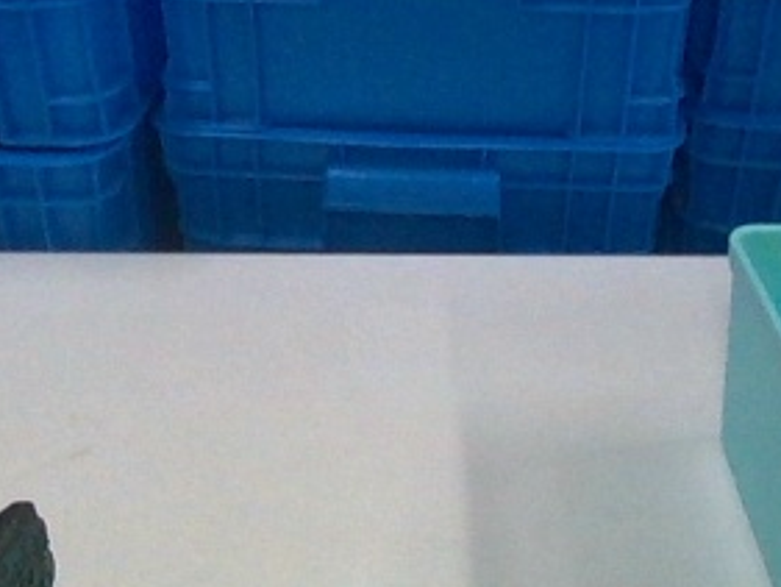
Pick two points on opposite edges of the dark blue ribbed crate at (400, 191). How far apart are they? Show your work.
Real span: about 29.1 cm
Edge pixels: (177, 184), (660, 200)
Span in pixels = sqrt((660 - 177)^2 + (200 - 184)^2) = 483 px
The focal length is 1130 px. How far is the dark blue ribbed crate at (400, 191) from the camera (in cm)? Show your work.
Depth = focal length * real span / span in pixels = 1130 * 29.1 / 483 = 68.1 cm
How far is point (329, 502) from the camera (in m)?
0.463
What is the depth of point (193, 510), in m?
0.458
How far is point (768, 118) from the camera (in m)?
0.679
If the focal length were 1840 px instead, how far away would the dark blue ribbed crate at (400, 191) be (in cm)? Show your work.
Depth = focal length * real span / span in pixels = 1840 * 29.1 / 483 = 110.9 cm
